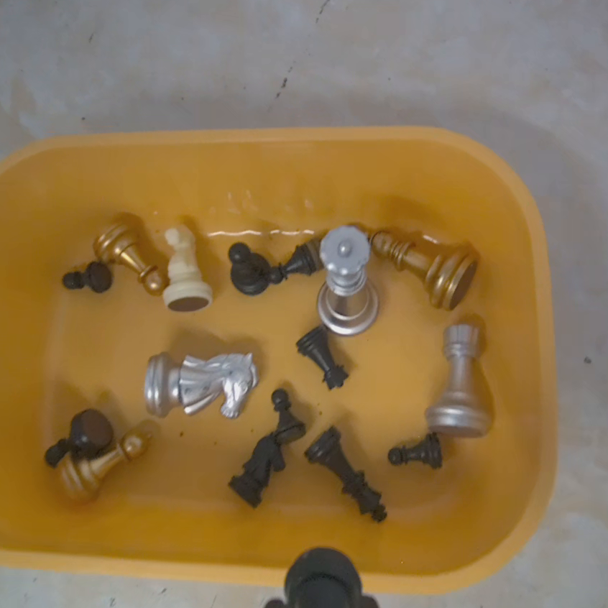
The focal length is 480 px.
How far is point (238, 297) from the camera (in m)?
0.256
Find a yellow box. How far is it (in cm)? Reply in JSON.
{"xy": [36, 351], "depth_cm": 24.3}
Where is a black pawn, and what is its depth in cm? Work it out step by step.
Position in the image: (313, 346)
Edges: (307, 333), (341, 385)
Size in pixels = √((341 − 307)² + (385 − 333)²) = 62 px
Actual size ≈ 2.9 cm
Distance = focal length × actual size ÷ size in pixels = 480 × 2.9 ÷ 62 = 22.5 cm
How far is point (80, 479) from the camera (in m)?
0.226
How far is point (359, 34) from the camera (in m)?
0.284
